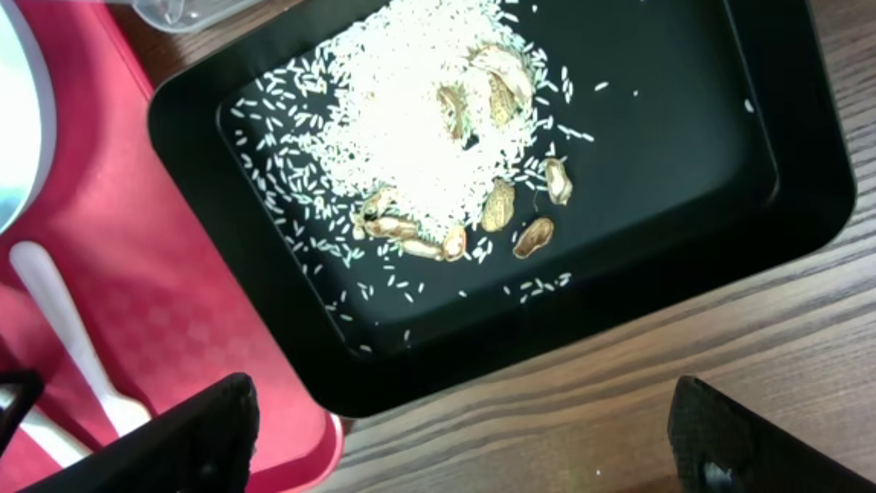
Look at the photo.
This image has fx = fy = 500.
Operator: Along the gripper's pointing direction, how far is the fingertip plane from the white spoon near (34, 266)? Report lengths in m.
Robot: Around 0.166 metres to go.
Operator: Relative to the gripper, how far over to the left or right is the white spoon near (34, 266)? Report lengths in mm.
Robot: 242 millimetres left.
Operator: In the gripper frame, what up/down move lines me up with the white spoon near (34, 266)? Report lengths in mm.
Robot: Move 69 millimetres down.
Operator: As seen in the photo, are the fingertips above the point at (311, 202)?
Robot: No.
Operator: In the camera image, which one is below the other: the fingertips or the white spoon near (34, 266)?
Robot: The fingertips appear below the white spoon near (34, 266) in the camera image.
